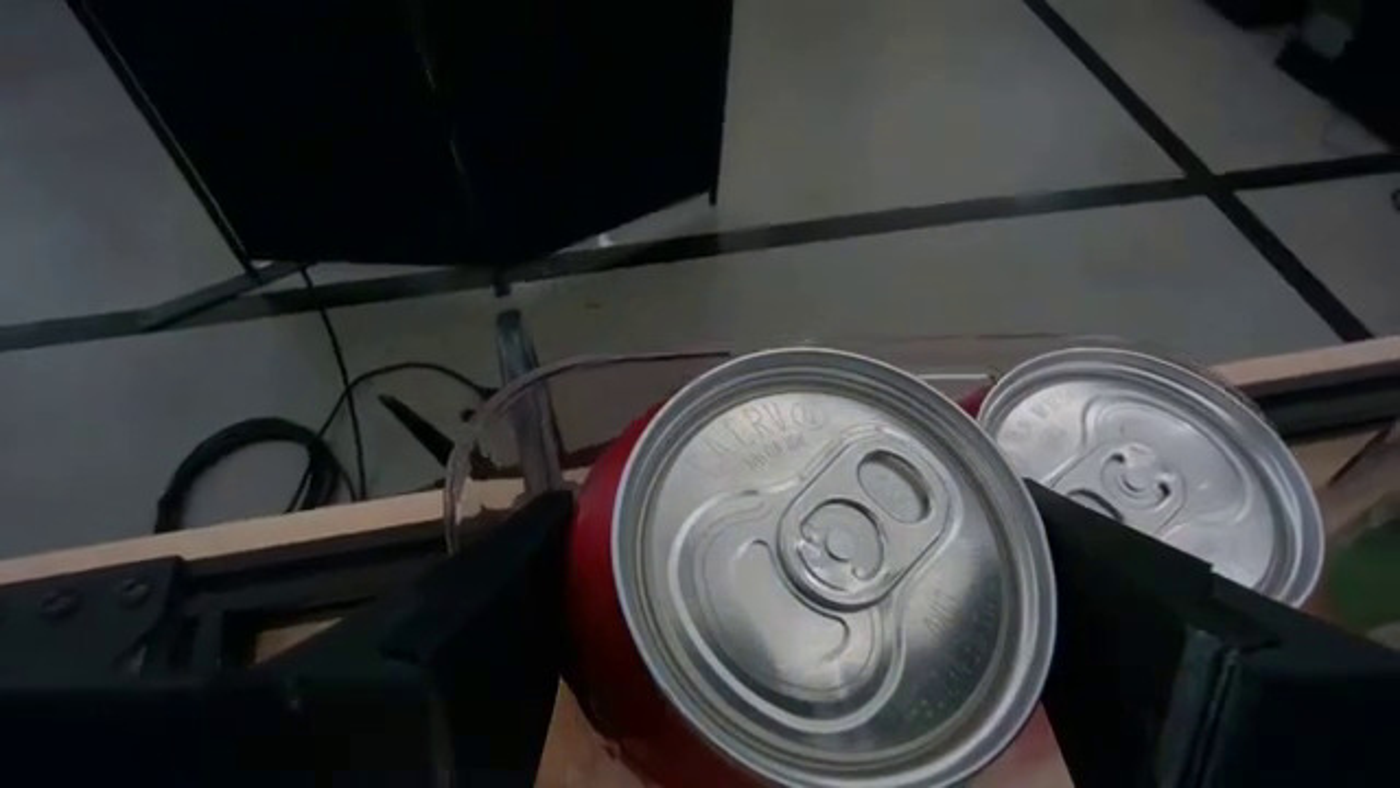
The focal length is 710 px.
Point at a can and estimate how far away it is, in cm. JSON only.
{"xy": [834, 576], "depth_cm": 8.4}
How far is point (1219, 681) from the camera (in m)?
0.062
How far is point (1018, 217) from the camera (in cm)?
149.3
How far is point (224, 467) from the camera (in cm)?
116.7
